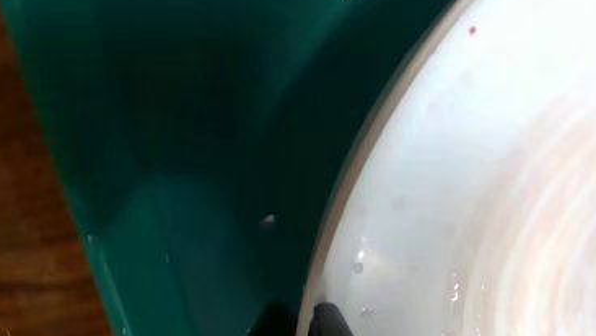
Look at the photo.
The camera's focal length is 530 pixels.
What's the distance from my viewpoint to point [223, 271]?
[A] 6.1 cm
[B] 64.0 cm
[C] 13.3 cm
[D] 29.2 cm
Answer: [C]
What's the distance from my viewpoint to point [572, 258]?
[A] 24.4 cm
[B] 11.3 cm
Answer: [B]
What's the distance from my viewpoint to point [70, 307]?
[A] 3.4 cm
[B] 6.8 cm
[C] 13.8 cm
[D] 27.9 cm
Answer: [C]
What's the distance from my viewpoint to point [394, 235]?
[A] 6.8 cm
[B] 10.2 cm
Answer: [B]
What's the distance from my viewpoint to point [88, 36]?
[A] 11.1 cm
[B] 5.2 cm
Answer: [A]
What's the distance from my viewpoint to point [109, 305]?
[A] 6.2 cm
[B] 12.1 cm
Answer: [B]
